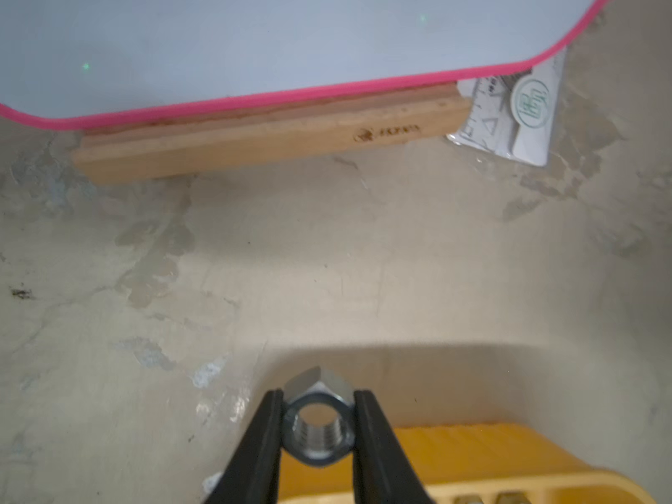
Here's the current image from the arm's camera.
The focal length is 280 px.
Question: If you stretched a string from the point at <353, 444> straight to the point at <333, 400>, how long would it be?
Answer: It's about 1.4 centimeters.

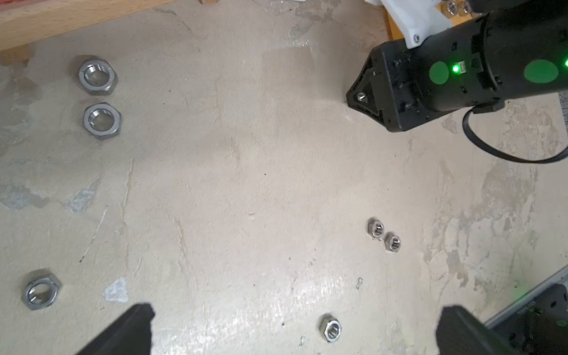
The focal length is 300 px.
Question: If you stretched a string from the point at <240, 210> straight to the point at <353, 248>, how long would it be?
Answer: It's about 12.8 centimeters.

